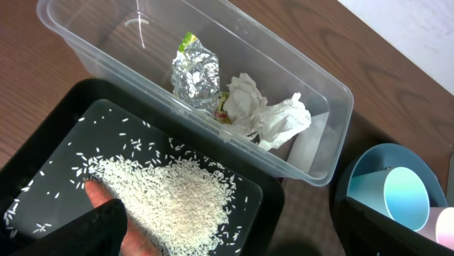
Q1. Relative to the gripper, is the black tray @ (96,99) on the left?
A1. Yes

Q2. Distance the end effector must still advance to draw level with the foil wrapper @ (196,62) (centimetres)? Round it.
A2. About 22 centimetres

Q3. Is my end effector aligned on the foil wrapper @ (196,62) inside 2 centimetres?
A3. No

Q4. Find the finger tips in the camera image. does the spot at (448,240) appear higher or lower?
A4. Lower

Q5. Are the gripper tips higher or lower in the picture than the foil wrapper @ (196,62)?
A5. Lower

